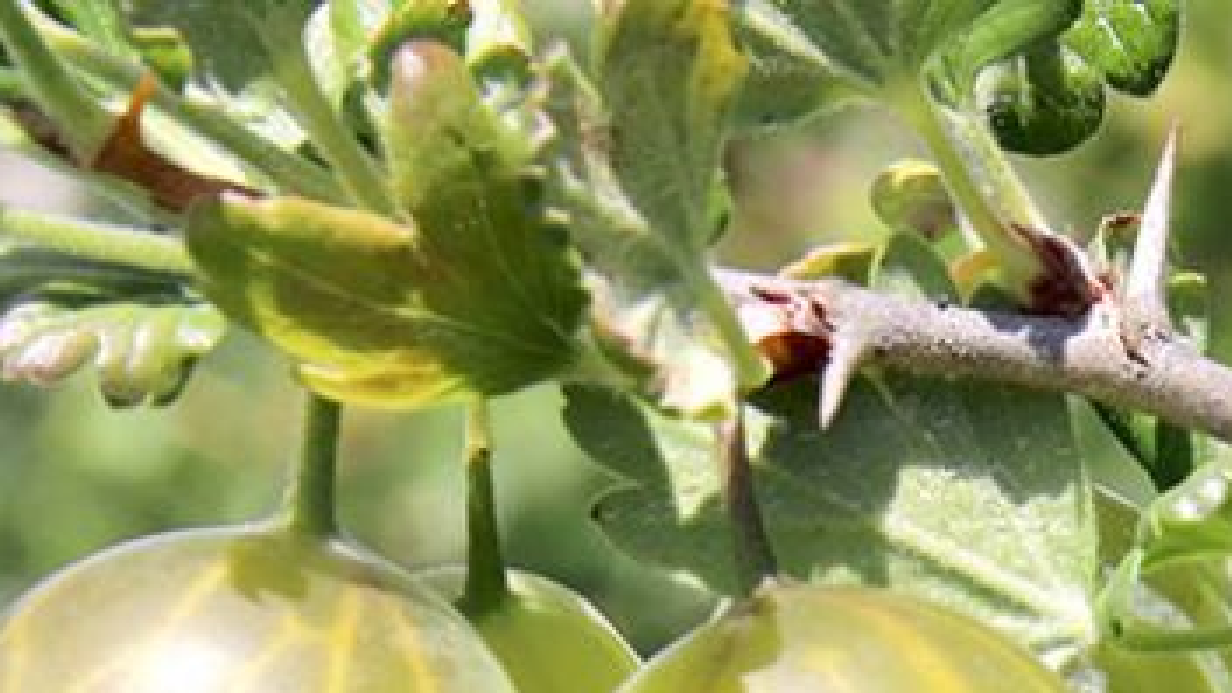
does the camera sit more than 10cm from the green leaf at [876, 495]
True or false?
true
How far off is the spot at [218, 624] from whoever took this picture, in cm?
15.7cm, roughly.
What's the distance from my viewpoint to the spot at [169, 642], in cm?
I'd say 15.7cm.
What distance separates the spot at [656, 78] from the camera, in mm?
Estimated at 150mm.
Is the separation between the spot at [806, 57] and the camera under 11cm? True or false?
false
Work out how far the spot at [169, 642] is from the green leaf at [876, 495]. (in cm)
About 2.4cm, straight-line.
